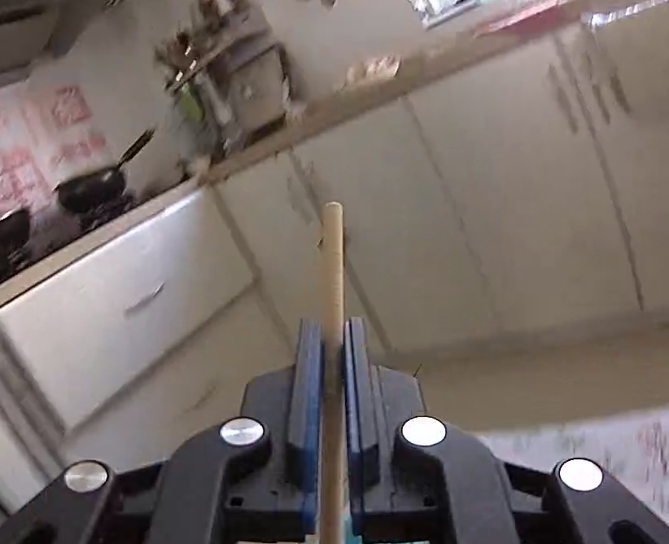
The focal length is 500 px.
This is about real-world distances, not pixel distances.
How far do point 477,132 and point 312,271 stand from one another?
65.6cm

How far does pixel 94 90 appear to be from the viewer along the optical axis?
179.8cm

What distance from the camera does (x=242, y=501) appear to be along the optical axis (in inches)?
2.91

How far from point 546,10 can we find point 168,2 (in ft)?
5.46

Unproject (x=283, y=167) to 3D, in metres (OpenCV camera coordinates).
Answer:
(-0.139, -0.283, 1.337)

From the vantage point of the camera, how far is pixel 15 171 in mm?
1516

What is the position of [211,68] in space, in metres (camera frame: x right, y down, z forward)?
(-0.485, -0.786, 1.797)

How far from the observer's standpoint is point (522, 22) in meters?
0.85

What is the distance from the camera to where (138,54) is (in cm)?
192.1

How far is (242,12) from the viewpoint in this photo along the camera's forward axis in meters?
1.68

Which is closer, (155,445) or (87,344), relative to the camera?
(87,344)

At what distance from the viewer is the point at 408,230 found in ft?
4.08

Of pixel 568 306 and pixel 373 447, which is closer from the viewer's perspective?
pixel 373 447

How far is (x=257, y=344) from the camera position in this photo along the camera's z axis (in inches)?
62.78

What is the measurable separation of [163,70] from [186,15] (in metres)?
0.26

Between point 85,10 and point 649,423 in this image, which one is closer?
point 649,423

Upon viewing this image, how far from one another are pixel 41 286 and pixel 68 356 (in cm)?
17.9

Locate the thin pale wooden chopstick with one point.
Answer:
[331, 287]
